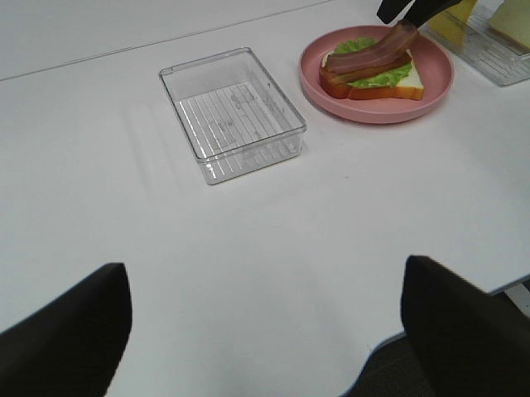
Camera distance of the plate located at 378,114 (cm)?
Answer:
Estimated at 51.2 cm.
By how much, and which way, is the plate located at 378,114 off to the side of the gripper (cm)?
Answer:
Looks like 14.9 cm to the right.
